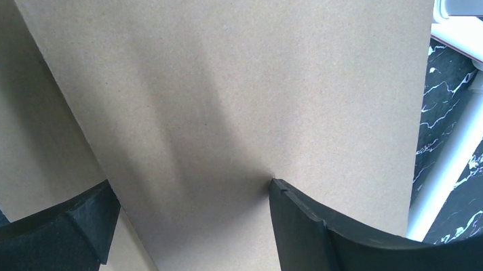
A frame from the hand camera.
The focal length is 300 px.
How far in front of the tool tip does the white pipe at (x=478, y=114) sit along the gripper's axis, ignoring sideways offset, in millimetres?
Around 128 millimetres forward.
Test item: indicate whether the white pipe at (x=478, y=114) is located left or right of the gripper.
Hmm, right.
